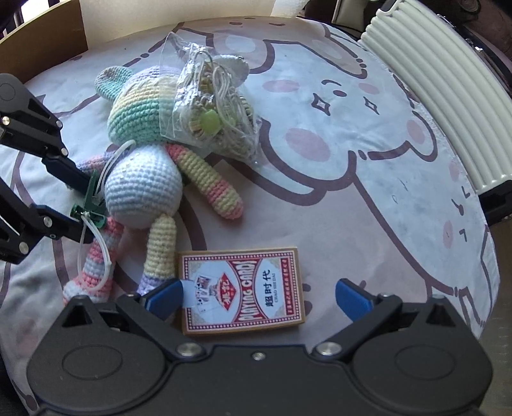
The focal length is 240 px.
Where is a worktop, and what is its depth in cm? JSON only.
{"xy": [368, 198], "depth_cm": 23.5}
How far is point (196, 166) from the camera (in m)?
0.17
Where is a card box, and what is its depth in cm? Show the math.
Location: (242, 290)
Edges: (239, 250), (243, 331)
Span in pixels = √((243 − 239)² + (331 − 250)²) = 81 px
True span ≈ 5.7 cm
Distance from the camera = focal length × true span / span in pixels = 240 × 5.7 / 81 = 16.9 cm
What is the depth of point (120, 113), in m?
0.15
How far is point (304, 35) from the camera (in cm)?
34.2
